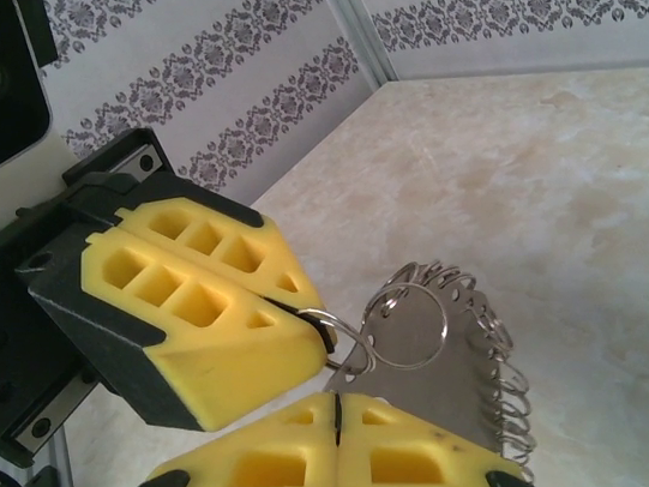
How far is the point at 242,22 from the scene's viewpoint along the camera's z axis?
72.8 centimetres

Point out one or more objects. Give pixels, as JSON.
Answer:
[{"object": "keyring", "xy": [481, 350]}]

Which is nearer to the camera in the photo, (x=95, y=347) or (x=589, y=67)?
(x=95, y=347)

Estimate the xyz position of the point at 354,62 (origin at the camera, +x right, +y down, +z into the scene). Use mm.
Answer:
(55, -327, 849)

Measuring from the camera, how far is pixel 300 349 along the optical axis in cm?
11.3

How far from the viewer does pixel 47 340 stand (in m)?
0.138

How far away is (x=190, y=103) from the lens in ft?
2.349

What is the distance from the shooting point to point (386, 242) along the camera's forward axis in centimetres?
49.9

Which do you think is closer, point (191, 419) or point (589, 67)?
point (191, 419)

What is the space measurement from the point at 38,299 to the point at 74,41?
63.5 cm

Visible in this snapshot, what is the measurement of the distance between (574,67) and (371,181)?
11.61 inches

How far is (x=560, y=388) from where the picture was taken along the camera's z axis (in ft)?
0.972

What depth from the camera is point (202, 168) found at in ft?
2.456

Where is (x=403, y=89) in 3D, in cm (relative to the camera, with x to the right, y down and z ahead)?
(13.1, -25.4, 77.2)

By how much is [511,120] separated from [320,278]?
0.289 m

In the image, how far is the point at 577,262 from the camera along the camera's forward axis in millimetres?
357

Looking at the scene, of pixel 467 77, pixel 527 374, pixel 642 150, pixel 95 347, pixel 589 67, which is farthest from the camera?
pixel 467 77

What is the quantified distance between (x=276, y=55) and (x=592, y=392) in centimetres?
67.3
